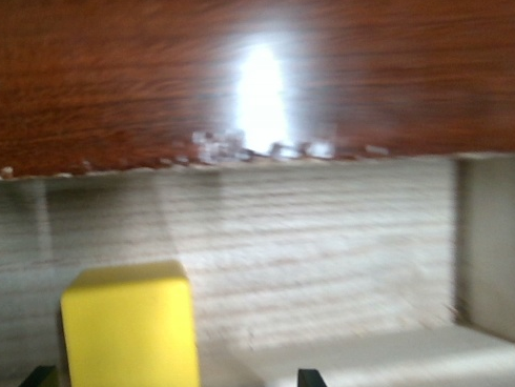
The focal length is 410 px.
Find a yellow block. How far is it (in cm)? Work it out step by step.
Pixel: (127, 313)
Opposite edges: (66, 344), (194, 330)
Apparent size = sqrt((194 - 66)**2 + (344 - 330)**2) = 129 px
Real size ~ 4.9 cm
Distance = focal length * real size / apparent size = 410 * 4.9 / 129 = 15.6 cm
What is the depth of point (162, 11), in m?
0.113
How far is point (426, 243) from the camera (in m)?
0.224
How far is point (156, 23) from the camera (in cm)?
11.3
